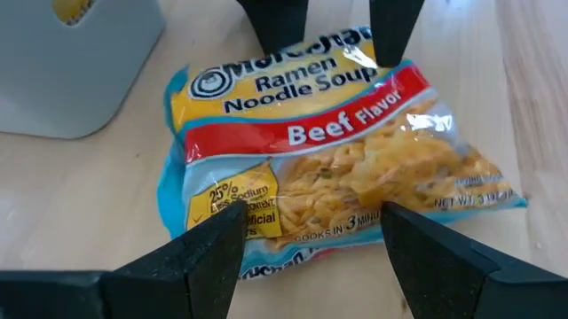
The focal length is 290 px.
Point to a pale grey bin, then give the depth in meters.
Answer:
(72,71), 0.148 meters

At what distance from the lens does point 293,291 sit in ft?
0.41

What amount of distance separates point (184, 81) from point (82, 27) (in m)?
0.06

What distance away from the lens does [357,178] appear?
4.39 inches

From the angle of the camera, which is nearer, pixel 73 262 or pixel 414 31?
pixel 73 262

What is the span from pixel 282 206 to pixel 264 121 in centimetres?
3.9

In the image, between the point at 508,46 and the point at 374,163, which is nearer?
the point at 374,163

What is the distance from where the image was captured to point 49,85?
0.466 feet

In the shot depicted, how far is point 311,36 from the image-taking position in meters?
0.20

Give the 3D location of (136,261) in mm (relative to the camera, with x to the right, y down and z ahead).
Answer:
(-33, 22, 63)

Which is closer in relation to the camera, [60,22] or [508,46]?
[60,22]

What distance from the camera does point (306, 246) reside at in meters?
0.11

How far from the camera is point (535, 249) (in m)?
0.12

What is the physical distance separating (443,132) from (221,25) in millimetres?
172

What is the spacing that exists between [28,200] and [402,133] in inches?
7.81

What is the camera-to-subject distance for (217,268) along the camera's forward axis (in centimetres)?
7.5

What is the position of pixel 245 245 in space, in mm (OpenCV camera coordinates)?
(-16, 31, 110)

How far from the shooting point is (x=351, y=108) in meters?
0.13
